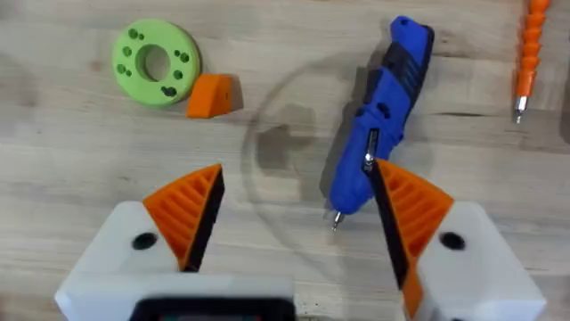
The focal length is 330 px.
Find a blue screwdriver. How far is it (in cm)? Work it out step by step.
Pixel: (378, 125)
Endpoints: (344, 214), (417, 22)
Apparent span = √((417 - 344)² + (214 - 22)²) = 205 px
Physical span ≈ 20.3 cm
Depth = focal length × physical span / apparent span = 330 × 20.3 / 205 = 32.7 cm
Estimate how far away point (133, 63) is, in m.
0.344
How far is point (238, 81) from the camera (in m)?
0.362
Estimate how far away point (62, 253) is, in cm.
41.1
